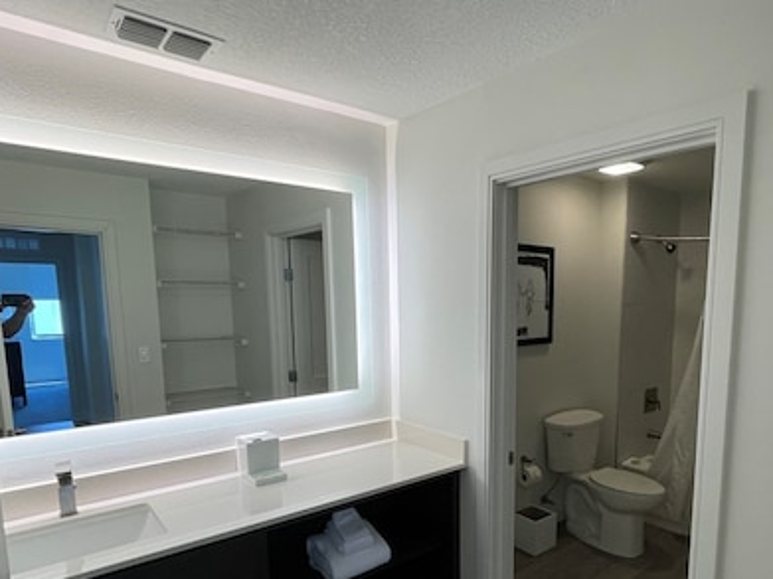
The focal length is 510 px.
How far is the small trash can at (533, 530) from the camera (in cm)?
317.6
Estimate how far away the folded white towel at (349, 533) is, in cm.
195.4
